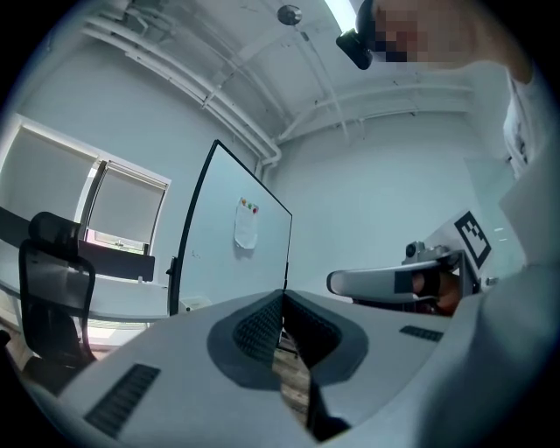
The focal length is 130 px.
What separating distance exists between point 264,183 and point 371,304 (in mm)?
2363

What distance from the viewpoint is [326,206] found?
5.675 feet

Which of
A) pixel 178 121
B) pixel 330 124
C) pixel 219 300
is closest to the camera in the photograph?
pixel 219 300

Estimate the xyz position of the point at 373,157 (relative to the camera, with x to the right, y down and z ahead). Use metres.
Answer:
(1.279, -0.932, 1.503)

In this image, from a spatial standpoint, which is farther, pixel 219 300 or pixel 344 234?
pixel 344 234

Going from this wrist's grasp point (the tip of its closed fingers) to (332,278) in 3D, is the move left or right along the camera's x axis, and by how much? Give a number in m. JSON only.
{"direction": "right", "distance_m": 0.043}

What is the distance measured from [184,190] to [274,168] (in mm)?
1748

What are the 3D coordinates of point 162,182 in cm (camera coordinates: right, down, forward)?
(-126.9, -45.5, 109.7)

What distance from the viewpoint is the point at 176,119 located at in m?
1.03

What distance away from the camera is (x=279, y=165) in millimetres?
2482

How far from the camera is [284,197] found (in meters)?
2.18

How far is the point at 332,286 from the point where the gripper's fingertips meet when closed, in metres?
0.04

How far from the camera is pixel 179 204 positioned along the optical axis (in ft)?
3.99

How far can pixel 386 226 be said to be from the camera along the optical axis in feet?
4.14

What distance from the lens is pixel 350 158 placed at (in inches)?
66.86

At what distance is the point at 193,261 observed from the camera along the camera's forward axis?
1.562 ft

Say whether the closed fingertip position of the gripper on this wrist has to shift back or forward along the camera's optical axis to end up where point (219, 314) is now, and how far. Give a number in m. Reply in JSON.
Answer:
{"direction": "back", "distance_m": 0.043}

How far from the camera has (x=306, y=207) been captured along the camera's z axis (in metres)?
1.90

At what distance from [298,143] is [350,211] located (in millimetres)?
1758

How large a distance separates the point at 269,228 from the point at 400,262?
4.609ft

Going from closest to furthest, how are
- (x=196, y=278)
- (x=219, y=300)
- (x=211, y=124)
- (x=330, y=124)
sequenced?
(x=196, y=278), (x=219, y=300), (x=211, y=124), (x=330, y=124)

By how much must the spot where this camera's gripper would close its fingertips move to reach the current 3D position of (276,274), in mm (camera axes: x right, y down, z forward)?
(-55, 419, 1103)

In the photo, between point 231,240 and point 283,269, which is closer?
point 231,240

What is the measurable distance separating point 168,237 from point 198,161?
0.95m

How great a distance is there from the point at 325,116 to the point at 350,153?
0.80 metres

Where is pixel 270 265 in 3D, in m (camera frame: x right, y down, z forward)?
(-0.089, 0.355, 1.116)
